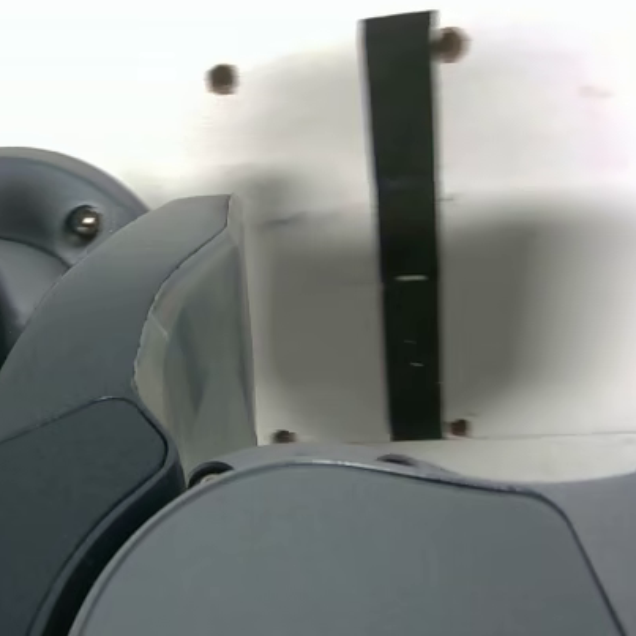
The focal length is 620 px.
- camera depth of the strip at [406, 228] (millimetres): 194
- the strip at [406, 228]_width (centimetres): 1.9
